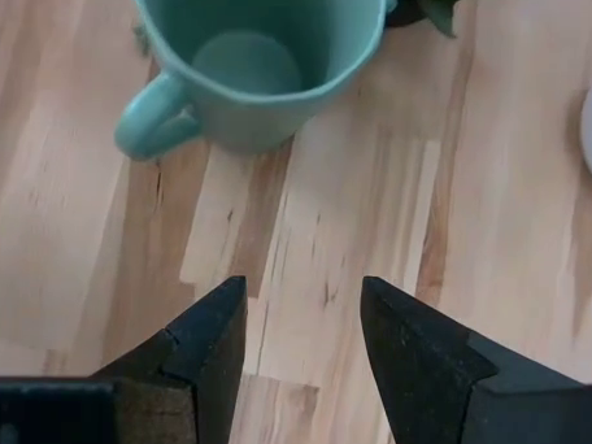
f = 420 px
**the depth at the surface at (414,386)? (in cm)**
7.8 cm

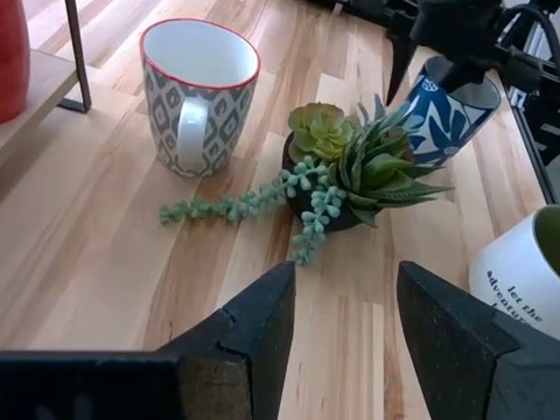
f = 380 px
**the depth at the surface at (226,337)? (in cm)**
6.4 cm

